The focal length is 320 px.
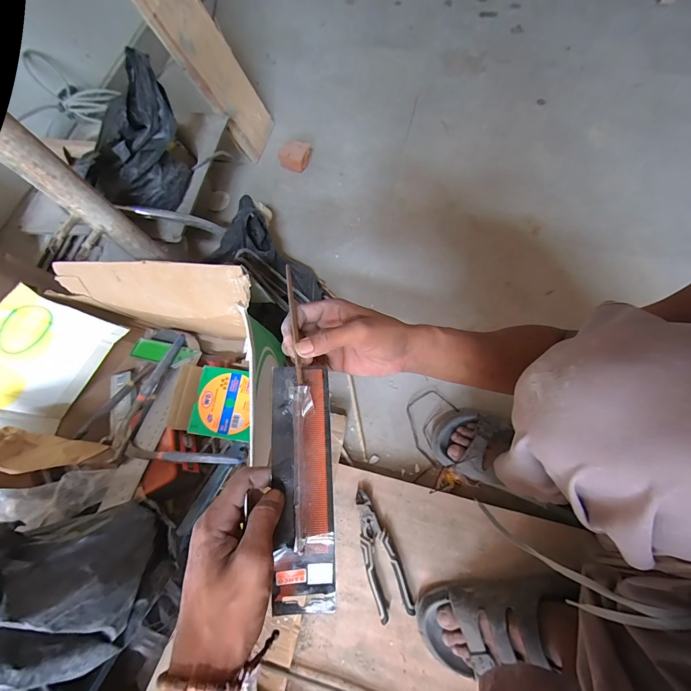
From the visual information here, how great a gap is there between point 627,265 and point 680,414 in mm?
746

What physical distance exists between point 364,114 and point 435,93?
0.641 feet

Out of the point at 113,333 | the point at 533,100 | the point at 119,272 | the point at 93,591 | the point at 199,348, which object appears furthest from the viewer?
the point at 533,100

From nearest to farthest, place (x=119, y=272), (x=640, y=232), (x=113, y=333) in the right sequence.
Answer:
(x=119, y=272), (x=113, y=333), (x=640, y=232)

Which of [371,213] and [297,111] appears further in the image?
[297,111]

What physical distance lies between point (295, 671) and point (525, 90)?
4.459 ft

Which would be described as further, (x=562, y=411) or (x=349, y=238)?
(x=349, y=238)

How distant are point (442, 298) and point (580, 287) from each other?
29.1 centimetres

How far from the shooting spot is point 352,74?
91.4 centimetres

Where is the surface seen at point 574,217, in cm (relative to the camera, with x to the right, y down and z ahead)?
(52.4, -29.2, 72.6)

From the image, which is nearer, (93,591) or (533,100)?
(93,591)

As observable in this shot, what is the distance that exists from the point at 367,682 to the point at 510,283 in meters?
0.75

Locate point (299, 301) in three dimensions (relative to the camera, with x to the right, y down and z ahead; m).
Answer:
(-0.092, -0.087, 0.629)

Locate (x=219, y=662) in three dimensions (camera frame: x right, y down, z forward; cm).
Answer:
(-7.2, 18.0, 18.0)

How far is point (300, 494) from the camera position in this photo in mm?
268

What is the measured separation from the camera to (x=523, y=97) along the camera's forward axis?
33.28 inches

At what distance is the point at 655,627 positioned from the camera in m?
0.27

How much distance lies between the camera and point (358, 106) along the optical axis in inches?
33.54

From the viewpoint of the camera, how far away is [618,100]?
0.81 m

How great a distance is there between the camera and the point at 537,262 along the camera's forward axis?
704mm

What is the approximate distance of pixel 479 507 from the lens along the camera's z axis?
1.724 ft

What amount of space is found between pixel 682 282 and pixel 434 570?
29.51 inches

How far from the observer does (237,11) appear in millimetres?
988
